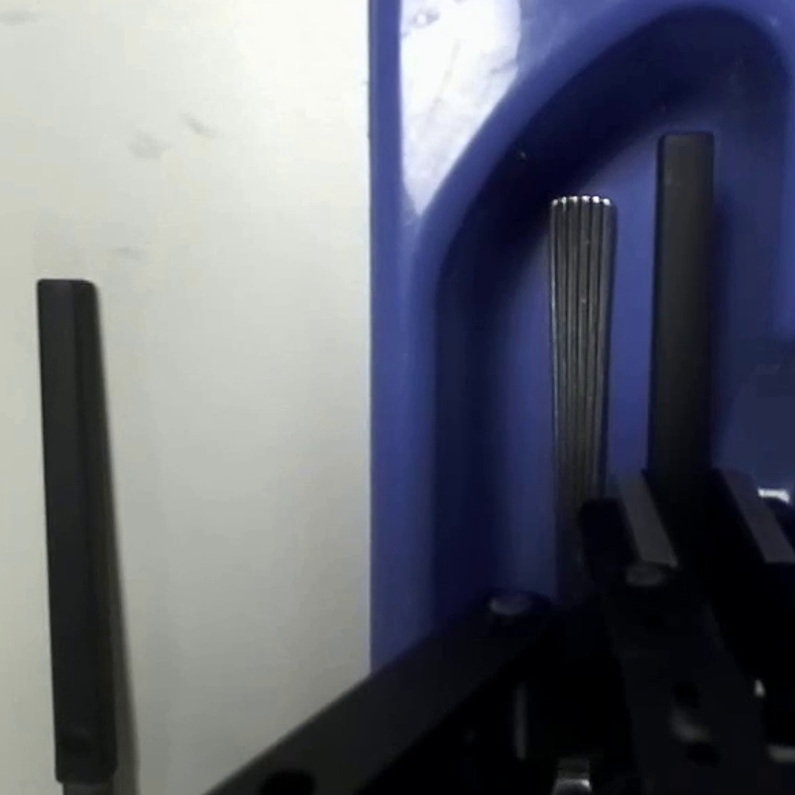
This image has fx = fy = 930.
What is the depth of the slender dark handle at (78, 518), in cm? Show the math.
Real size: about 11.4 cm
Endpoints: (70, 280), (88, 783)
Size in the image = sqrt((88 - 70)^2 + (783 - 280)^2) = 503 px
Depth = focal length * real size / size in the image = 930 * 11.4 / 503 = 21.1 cm
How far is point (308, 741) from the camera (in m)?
0.096
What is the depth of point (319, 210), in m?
0.198
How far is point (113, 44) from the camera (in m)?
0.194
